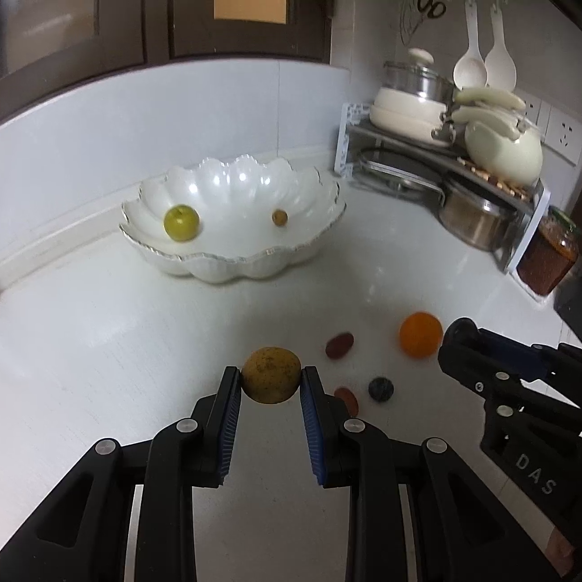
Of the two objects, the round brown fruit located at [271, 370] and the green fruit located at [182, 219], the one with the shorter real length is the round brown fruit.
Horizontally in the image, the round brown fruit located at [271, 370] is, relative to the green fruit located at [182, 219], to the right.
the depth move for the white scalloped bowl located at [234, 198] to reach the round brown fruit located at [271, 370], relative to the camera, is closer
Along the camera's depth axis, the round brown fruit located at [271, 370] relative to the green fruit located at [182, 219] is closer.
Along the image's vertical axis, the white scalloped bowl located at [234, 198] is displaced from the round brown fruit located at [271, 370] in this direction: up.
In this shot, the vertical image direction of the round brown fruit located at [271, 370] with respect to the green fruit located at [182, 219] is down.
